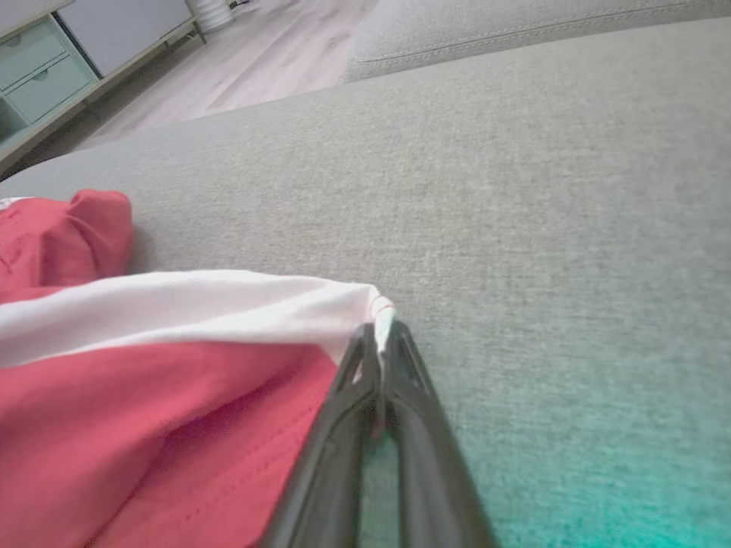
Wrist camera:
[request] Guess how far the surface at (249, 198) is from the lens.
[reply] 18 centimetres
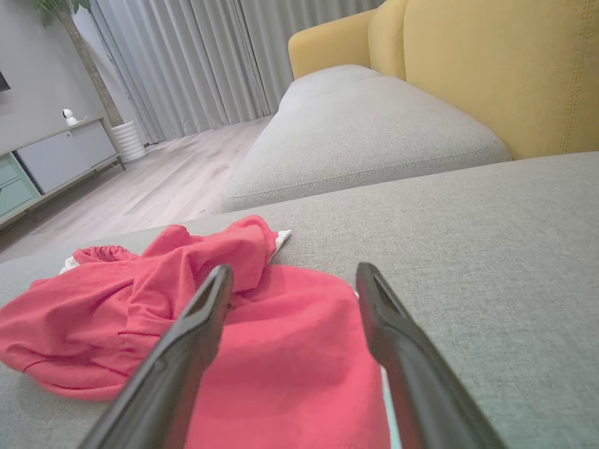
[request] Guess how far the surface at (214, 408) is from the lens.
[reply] 15 centimetres
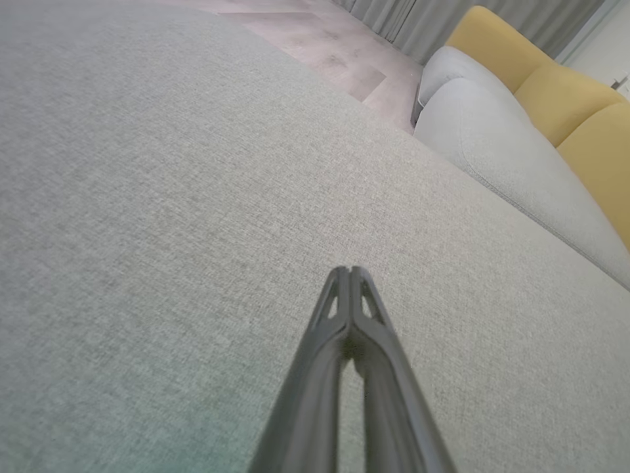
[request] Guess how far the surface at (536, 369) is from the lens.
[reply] 19 centimetres
